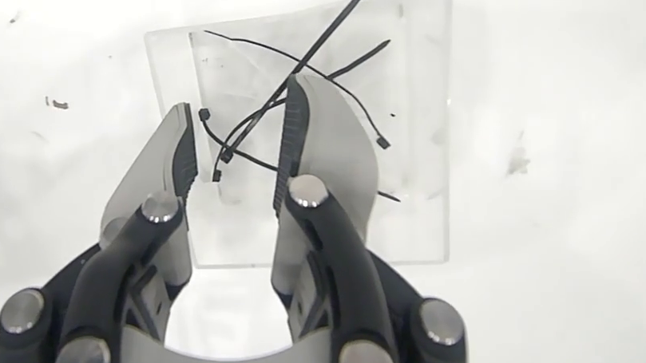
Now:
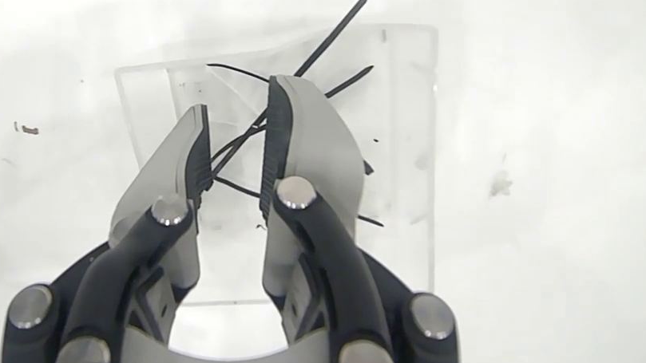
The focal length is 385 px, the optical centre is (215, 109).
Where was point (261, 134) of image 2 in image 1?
[280, 108]
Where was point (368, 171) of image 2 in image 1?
[385, 145]
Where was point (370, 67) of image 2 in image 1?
[387, 41]
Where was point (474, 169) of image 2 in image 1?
[491, 144]
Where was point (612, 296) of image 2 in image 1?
[632, 278]
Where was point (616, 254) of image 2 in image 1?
[636, 233]
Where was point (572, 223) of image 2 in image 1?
[591, 201]
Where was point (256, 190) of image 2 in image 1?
[275, 167]
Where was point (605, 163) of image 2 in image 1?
[623, 138]
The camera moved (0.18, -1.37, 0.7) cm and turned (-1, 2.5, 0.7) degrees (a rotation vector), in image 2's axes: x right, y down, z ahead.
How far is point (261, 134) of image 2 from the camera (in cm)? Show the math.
Match in image 1: (280, 108)
Lens distortion: small
With the camera's turn undone = (280, 108) rotated by (1, -2.5, -0.7) degrees = (263, 101)
Disparity in y = 101 − 134 = -33 px
Pixels from centre = 101 − 109 = -8 px
Depth = (focal length × move down − pixels from centre × move ahead) / disparity = (385 × (-1.37) − (-8) × 0.7) / (-33) = (-527.45 − (-5.6)) / (-33) = -521.85 / (-33) = 15.8 cm
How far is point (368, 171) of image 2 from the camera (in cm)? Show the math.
Match in image 1: (385, 145)
Lens distortion: small
With the camera's turn undone = (385, 145) rotated by (1, -2.5, -0.7) degrees = (365, 136)
Disparity in y = 136 − 171 = -35 px
Pixels from centre = 136 − 109 = 27 px
Depth = (focal length × move down − pixels from centre × move ahead) / disparity = (385 × (-1.37) − 27 × 0.7) / (-35) = (-527.45 − 18.9) / (-35) = -546.35 / (-35) = 15.6 cm
